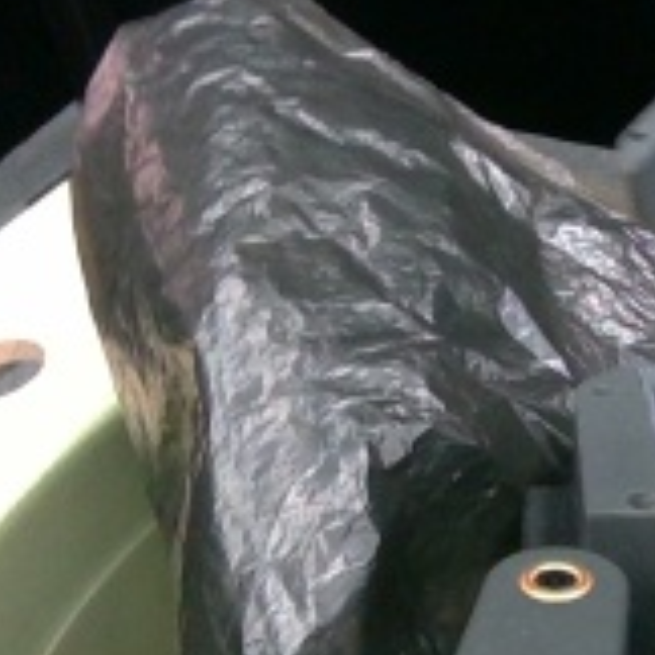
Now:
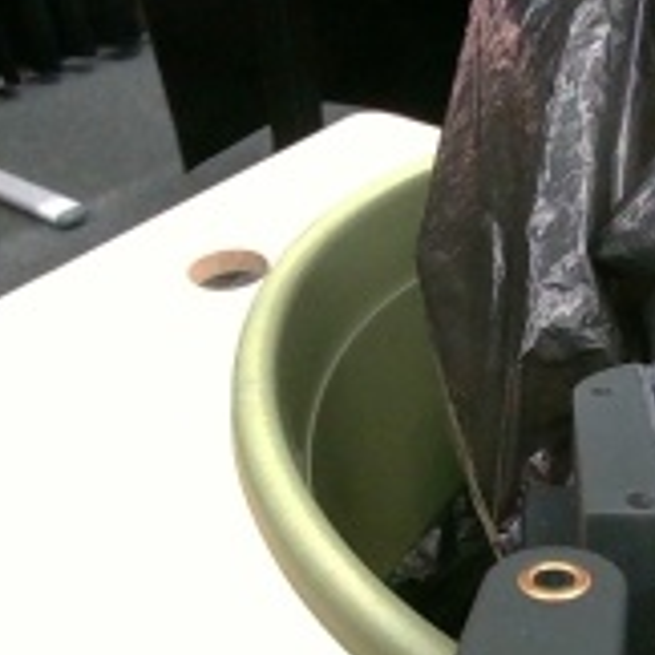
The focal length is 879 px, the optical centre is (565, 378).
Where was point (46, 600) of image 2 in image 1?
out of view
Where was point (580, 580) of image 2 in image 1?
on the gripper
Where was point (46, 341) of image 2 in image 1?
out of view
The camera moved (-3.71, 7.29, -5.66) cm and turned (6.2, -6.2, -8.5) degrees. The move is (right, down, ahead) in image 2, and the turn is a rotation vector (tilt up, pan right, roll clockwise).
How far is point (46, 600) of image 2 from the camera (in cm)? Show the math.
In image 1: out of view, so can't triangulate
Depth: about 35.2 cm
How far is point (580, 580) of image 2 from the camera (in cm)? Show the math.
In image 1: it moves with the camera, so can't triangulate
Depth: about 7.2 cm
